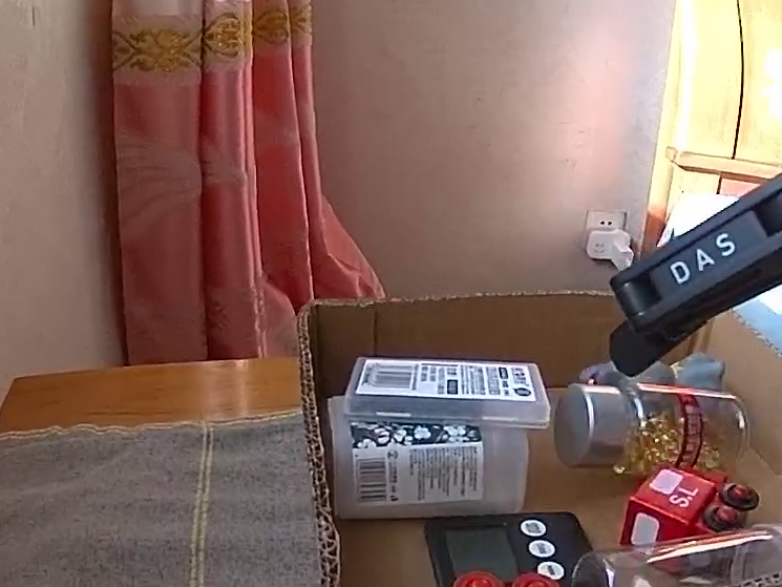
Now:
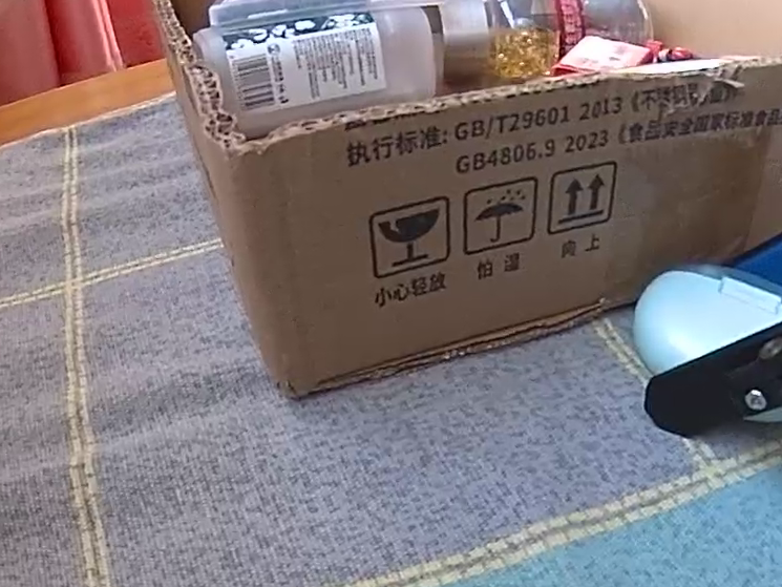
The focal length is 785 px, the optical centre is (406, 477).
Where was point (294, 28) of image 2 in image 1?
[413, 435]
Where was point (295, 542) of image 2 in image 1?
out of view
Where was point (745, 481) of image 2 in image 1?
out of view
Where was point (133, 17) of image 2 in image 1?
[281, 234]
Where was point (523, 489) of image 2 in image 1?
out of view
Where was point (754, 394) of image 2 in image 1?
out of view
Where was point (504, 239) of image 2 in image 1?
out of view
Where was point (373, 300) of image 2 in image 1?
out of view
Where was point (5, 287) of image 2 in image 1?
out of view
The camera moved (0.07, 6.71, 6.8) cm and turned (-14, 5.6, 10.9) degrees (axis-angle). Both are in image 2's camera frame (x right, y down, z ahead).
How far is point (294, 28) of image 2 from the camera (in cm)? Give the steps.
In image 1: (413, 435)
Lens distortion: too large to triangulate
Estimated depth ≈ 24.5 cm
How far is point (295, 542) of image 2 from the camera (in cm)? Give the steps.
In image 1: out of view, so can't triangulate
Estimated depth ≈ 18.3 cm
